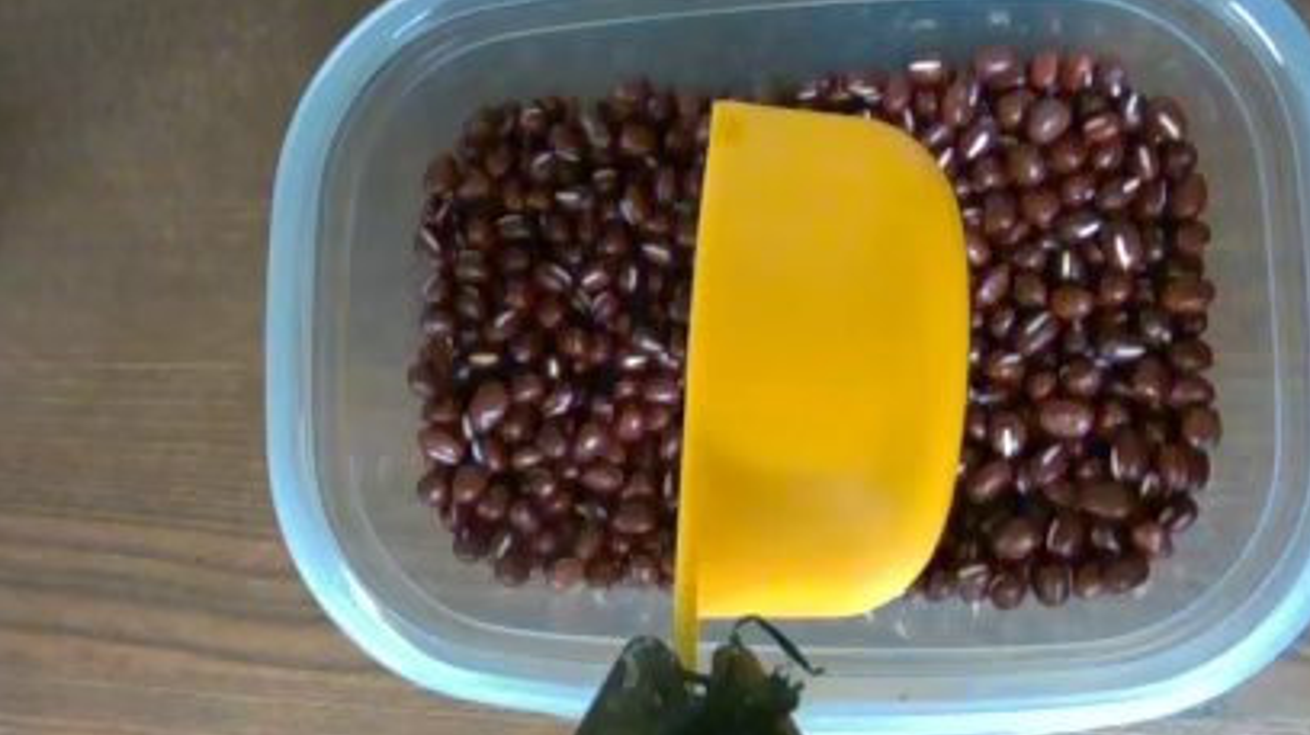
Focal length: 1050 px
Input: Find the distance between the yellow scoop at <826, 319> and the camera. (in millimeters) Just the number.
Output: 107
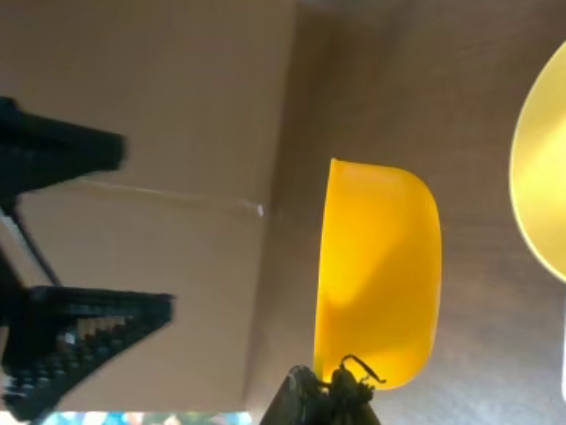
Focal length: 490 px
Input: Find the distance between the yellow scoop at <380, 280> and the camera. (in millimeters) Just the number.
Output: 109
